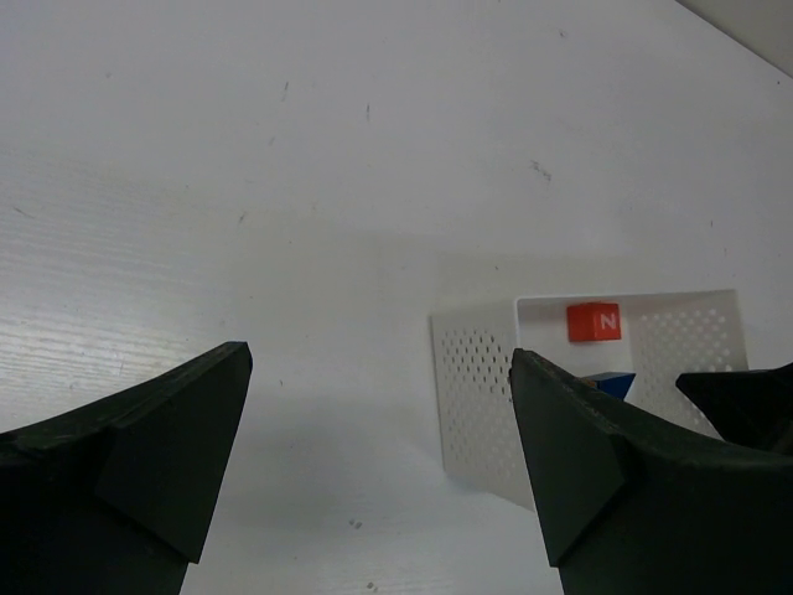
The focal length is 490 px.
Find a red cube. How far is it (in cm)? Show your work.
Location: (590, 321)
Opposite edges: (567, 324), (620, 319)
Size in pixels = sqrt((620 - 567)^2 + (324 - 319)^2) = 53 px
Actual size ≈ 4.3 cm
Depth = focal length * actual size / size in pixels = 490 * 4.3 / 53 = 39.8 cm
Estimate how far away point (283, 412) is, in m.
0.306
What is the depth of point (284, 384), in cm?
30.9
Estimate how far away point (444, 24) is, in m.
0.426
